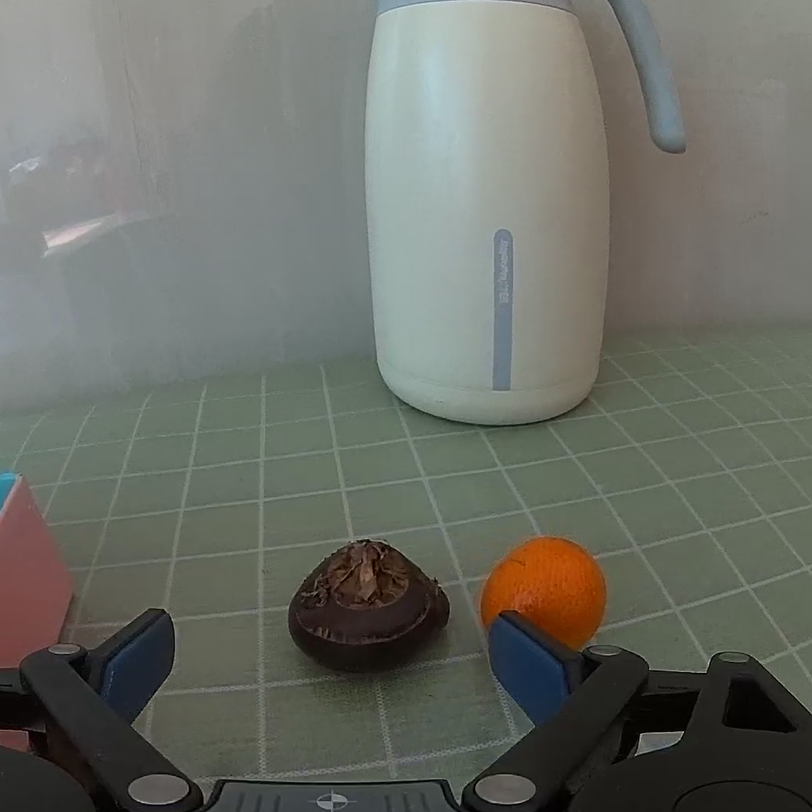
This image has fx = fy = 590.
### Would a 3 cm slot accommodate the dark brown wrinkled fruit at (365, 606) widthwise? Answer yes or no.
no

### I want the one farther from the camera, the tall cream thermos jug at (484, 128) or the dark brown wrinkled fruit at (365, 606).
My answer is the tall cream thermos jug.

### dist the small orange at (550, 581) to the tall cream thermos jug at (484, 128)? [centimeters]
Around 18.6 cm, point to point.

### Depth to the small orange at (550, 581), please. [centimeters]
The small orange at (550, 581) sits about 15.5 cm away.

